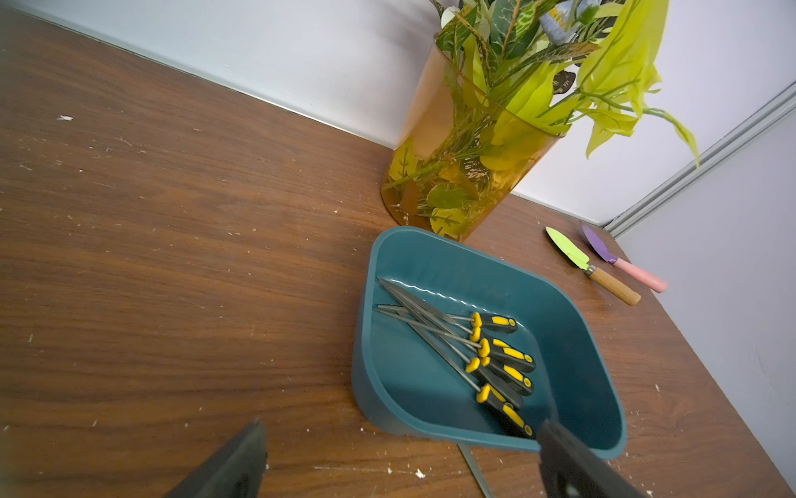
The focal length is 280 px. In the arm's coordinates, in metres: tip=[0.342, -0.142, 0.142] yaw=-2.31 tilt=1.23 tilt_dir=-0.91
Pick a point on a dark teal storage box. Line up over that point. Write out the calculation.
Dark teal storage box: pixel (413, 396)
Where the gripper would land: (315, 478)
Offset right in the picture ≈ 0.072 m
Offset up in the picture ≈ 0.058 m
Picture right, in the arm's axes = (cos(yaw), sin(yaw)) = (cos(-2.31), sin(-2.31)) = (-0.674, -0.739)
Picture up, in the arm's axes = (-sin(yaw), cos(yaw)) = (0.739, -0.674)
Move = offset right × picture right + offset up × picture up = 0.072 × (-0.674, -0.739) + 0.058 × (0.739, -0.674) = (-0.006, -0.092) m
Goal = tip + move = (0.342, -0.142) + (-0.006, -0.092) = (0.336, -0.234) m
Length of the move = √((-0.006)² + (-0.092)²) = 0.092 m
Lined up before moving (within 0.02 m)? 0.092 ≥ 0.02, so no
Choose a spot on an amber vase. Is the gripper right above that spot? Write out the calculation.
Amber vase: pixel (468, 151)
Where the gripper would land: (315, 478)
Offset right in the picture ≈ 0.082 m
Offset up in the picture ≈ 0.255 m
Picture right, in the arm's axes = (cos(yaw), sin(yaw)) = (cos(-2.31), sin(-2.31)) = (-0.674, -0.739)
Picture up, in the arm's axes = (-sin(yaw), cos(yaw)) = (0.739, -0.674)
Move = offset right × picture right + offset up × picture up = 0.082 × (-0.674, -0.739) + 0.255 × (0.739, -0.674) = (0.133, -0.232) m
Goal = tip + move = (0.342, -0.142) + (0.133, -0.232) = (0.475, -0.374) m
Length of the move = √(0.133² + (-0.232)²) = 0.267 m
Lined up (within 0.02 m)? 0.267 ≥ 0.02, so no
